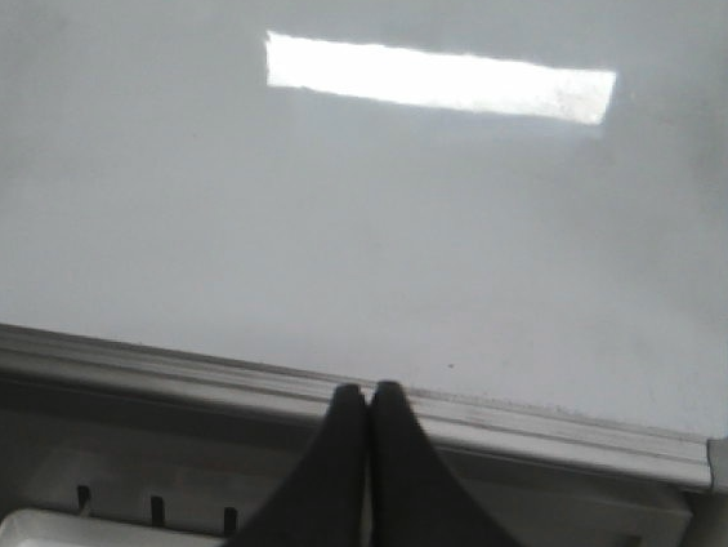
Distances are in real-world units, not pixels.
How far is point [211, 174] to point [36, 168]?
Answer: 74 millimeters
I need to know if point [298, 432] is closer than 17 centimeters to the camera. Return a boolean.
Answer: false
